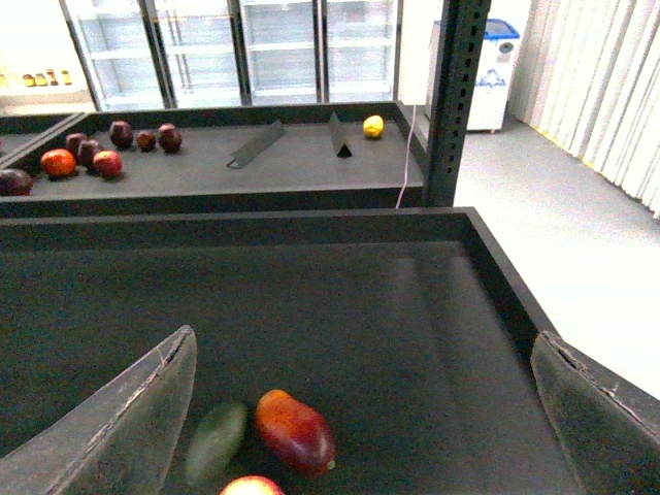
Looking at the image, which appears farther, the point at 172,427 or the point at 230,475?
the point at 230,475

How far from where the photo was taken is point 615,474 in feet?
0.24

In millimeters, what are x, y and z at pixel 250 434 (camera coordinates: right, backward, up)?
(-99, -504, -225)

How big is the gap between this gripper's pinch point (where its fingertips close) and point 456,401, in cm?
50.7

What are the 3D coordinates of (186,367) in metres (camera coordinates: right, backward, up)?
(-0.033, -0.093, -0.026)

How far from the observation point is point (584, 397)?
0.08 m

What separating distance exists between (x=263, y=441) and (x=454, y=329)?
0.34m

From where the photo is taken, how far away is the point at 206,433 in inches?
18.24

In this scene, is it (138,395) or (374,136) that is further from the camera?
(374,136)

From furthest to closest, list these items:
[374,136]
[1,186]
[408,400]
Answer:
[374,136], [1,186], [408,400]

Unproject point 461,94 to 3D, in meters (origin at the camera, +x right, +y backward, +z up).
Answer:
(0.235, -0.732, 0.283)

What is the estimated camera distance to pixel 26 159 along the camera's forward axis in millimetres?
1189

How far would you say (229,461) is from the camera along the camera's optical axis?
0.46 metres

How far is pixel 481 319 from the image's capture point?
0.68 meters

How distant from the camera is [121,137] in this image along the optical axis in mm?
1378

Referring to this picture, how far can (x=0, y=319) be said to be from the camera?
2.278 ft

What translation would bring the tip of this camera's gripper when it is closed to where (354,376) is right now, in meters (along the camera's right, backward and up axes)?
(0.026, -0.482, -0.154)

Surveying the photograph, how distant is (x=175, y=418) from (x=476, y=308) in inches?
26.82

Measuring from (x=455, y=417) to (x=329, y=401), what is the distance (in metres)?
0.16

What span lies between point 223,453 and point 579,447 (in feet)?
1.48

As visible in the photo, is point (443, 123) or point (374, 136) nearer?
point (443, 123)

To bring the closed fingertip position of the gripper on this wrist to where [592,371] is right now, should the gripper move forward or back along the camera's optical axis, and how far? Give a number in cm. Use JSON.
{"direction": "back", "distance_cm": 1.9}

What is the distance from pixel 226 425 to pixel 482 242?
538 mm

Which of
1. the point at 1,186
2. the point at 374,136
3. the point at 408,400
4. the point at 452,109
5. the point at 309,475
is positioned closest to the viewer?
the point at 309,475

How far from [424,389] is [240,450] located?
253 millimetres

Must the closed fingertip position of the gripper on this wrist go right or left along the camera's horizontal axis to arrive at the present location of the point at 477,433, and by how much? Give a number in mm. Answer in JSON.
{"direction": "right", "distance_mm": 176}

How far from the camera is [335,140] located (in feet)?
4.37
